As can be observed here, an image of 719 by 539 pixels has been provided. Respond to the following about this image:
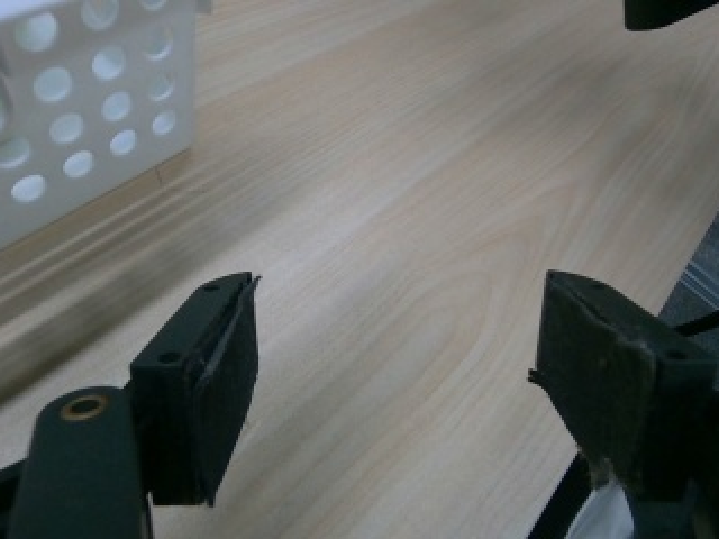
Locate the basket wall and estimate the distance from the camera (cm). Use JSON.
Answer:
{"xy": [55, 124], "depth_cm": 12.7}

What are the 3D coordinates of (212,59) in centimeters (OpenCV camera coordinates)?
(-6.4, -9.1, 21.1)

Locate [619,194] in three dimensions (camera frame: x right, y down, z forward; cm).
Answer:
(12.6, -3.6, 23.4)

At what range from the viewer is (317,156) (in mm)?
199

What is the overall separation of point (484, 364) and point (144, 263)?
11.9 cm

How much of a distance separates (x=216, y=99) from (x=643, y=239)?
199 millimetres

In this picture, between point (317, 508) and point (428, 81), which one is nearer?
point (317, 508)

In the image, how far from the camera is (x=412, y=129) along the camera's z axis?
22.1 cm

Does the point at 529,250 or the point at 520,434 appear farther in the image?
the point at 529,250

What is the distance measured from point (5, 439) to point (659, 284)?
0.241 meters

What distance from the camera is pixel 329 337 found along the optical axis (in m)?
0.161

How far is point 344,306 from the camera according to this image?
168 millimetres

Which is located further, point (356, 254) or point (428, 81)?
point (428, 81)

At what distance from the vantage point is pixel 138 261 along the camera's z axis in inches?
6.19

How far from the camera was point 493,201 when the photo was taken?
21.1 cm

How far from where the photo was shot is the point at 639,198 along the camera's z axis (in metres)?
0.236

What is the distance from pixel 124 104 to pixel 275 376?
0.091 m

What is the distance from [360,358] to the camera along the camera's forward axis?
0.527ft
